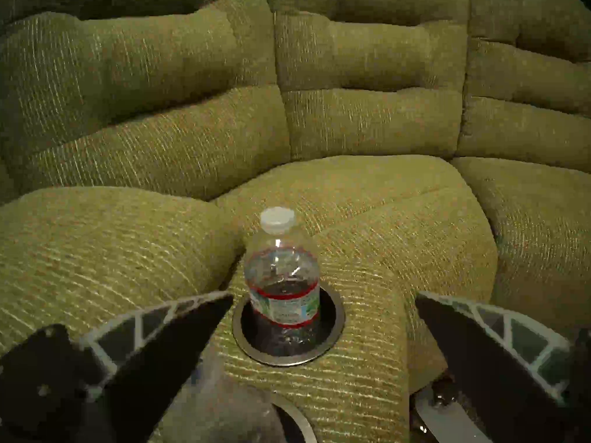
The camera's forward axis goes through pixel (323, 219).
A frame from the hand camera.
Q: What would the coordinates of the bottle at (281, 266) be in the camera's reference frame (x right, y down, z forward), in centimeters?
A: -3.4, 3.6, 21.9
